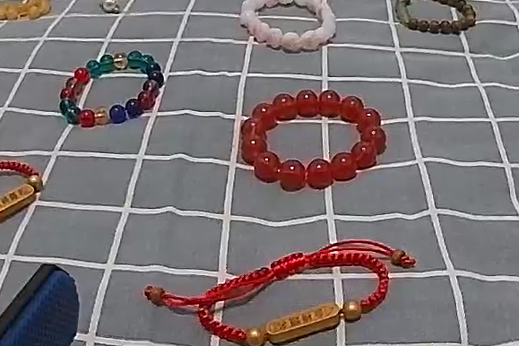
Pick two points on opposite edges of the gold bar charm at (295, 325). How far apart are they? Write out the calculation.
Physical size ≈ 3.2 cm
Edge pixels: (264, 336), (342, 311)
Apparent size = √((342 - 264)² + (336 - 311)²) = 82 px
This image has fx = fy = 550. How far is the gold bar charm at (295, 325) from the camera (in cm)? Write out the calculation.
Distance from the camera = focal length × physical size / apparent size = 550 × 3.2 / 82 = 21.5 cm
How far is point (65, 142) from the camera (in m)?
0.289
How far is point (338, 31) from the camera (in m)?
0.384
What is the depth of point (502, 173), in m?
0.284
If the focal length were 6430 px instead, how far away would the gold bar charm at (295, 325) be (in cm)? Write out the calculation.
Distance from the camera = focal length × physical size / apparent size = 6430 × 3.2 / 82 = 250.9 cm
